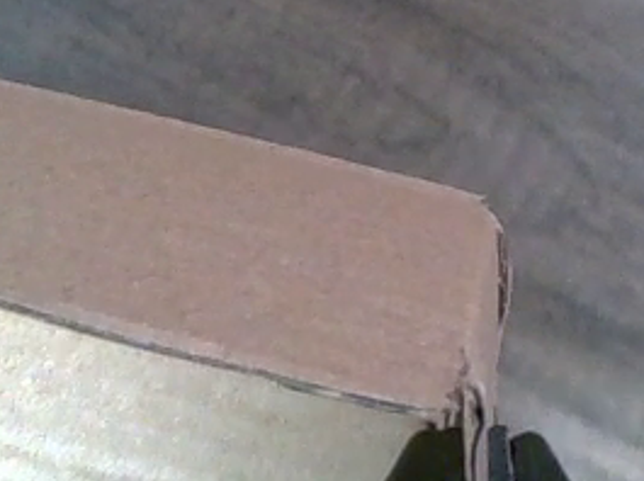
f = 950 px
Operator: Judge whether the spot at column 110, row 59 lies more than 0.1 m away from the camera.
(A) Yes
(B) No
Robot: (A) Yes
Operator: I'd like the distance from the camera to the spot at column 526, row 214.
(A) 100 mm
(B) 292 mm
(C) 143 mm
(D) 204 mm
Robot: (D) 204 mm
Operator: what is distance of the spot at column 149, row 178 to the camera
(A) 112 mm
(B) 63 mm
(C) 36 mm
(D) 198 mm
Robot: (A) 112 mm
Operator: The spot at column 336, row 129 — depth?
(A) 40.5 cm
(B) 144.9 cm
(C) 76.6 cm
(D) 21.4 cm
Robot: (D) 21.4 cm
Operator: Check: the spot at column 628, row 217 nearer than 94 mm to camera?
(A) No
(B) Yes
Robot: (A) No
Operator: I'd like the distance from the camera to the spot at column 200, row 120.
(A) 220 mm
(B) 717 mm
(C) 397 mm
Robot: (A) 220 mm
